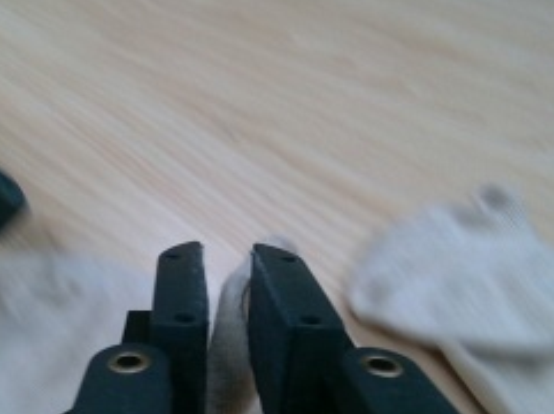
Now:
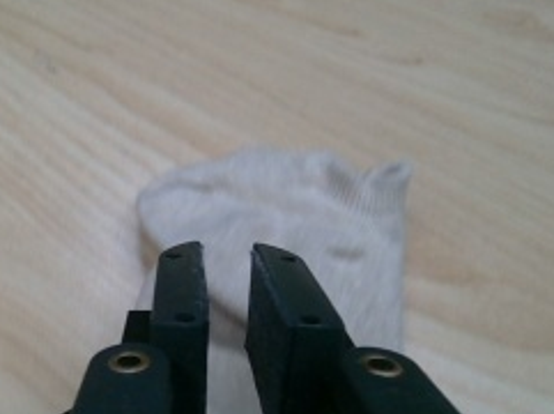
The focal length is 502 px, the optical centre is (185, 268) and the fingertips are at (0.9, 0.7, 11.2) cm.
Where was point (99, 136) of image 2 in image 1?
[281, 191]
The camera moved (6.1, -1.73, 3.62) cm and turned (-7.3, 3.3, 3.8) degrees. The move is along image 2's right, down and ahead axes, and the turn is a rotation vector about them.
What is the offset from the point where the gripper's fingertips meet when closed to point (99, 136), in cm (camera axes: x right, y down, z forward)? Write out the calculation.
Match in image 1: (281, 191)
Lens distortion: small
Corrected for the turn = (281, 191) rotated by (7.3, -3.3, -3.8) degrees = (246, 119)
Parallax in x = 246 - 99 = 147 px
Pixels from centre = 246 - 185 = 61 px
Depth = (focal length * move right - pixels from centre * move ahead) / parallax = (502 * 6.1 - 61 * 3.62) / 147 = (3062.2 - 220.82) / 147 = 2841.38 / 147 = 19.3 cm
Right of the camera = (x - centre x) * depth / focal length = (99 - 185) * 19.3 / 502 = -3.3 cm
Down from the camera = (y - centre y) * depth / focal length = (136 - 268) * 19.3 / 502 = -5.1 cm
From the fingertips = (right, down, depth) - fingertips = (-3.3, -5.1, 19.3) - (0.9, 0.7, 11.2) = (-4.2, -5.8, 8.1) cm
Is that point where the fingertips would close? no
